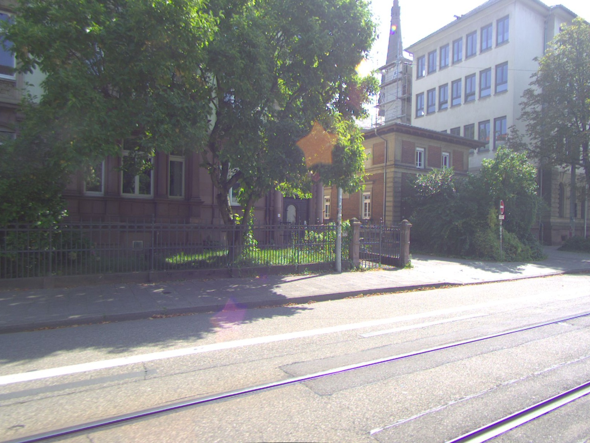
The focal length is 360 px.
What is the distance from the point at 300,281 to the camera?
31.8 feet

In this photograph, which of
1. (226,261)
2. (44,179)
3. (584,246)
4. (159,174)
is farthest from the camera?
(584,246)

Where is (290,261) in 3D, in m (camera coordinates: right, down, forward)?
(-0.16, 1.18, 11.26)

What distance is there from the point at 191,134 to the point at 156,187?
19.9ft

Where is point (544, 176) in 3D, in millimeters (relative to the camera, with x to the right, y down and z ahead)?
(21424, -3692, 31577)

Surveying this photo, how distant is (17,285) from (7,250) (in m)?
0.73

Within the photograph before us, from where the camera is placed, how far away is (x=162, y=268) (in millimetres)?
9172

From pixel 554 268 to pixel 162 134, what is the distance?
15426mm

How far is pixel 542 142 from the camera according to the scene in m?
25.5

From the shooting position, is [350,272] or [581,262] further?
[581,262]

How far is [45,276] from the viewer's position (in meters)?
7.86

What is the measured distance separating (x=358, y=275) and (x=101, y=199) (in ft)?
28.8

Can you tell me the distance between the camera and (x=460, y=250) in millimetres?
18193

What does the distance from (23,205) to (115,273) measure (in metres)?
2.37

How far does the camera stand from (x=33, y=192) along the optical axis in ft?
28.2

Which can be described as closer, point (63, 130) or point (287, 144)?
point (63, 130)

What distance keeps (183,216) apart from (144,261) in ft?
9.97

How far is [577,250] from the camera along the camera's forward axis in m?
23.9

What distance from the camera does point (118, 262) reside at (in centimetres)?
1020

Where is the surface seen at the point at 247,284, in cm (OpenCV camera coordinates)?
(-119, 153, 912)

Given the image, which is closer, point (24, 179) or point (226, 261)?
point (24, 179)

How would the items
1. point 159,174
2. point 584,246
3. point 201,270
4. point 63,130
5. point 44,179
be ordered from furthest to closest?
point 584,246 > point 159,174 > point 201,270 > point 44,179 > point 63,130

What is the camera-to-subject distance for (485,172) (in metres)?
17.9
